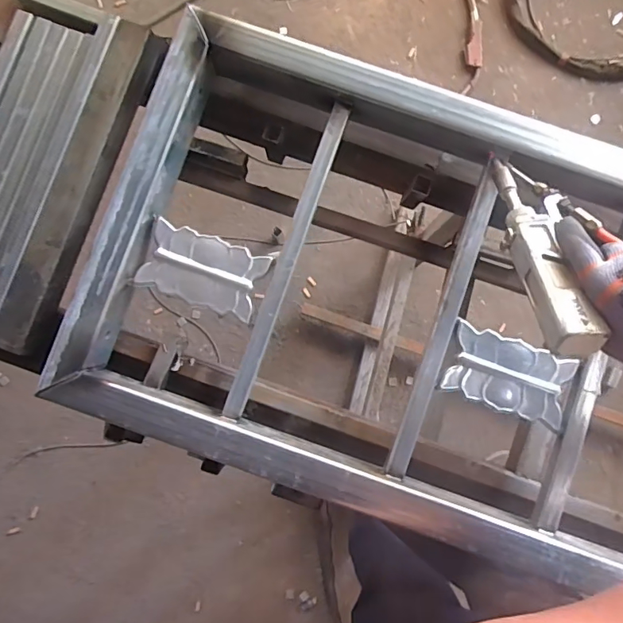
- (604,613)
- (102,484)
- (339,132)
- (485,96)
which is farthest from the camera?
(485,96)

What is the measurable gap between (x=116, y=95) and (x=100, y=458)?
3.623 feet

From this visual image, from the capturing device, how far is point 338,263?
1.458 m

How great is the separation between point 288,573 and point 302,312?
75.7 cm

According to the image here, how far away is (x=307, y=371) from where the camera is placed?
139.5 cm

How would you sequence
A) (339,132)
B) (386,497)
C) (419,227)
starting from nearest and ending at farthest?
(386,497), (339,132), (419,227)

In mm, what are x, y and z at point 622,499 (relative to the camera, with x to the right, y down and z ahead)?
(903, 546, 1397)

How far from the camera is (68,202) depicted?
55.8 cm

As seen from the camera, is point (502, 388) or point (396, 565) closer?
point (502, 388)

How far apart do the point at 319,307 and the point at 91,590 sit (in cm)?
104.1

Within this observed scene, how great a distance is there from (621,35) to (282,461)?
1766mm

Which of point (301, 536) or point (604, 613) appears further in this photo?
point (301, 536)

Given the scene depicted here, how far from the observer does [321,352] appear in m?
1.387

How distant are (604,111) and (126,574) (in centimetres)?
199.7

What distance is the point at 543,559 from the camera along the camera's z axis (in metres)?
0.473

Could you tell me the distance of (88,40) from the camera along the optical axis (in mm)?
598

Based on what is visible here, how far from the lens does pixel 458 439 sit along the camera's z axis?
1.423m

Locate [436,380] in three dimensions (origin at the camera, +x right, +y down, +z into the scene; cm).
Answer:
(13.3, 7.3, 51.0)

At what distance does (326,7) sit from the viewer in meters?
1.565

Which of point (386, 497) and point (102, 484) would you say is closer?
point (386, 497)

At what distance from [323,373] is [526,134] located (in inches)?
38.18

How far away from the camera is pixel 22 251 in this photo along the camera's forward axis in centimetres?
55.3

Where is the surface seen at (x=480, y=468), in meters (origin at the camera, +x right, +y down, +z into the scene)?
(0.193, 0.179, 0.550)
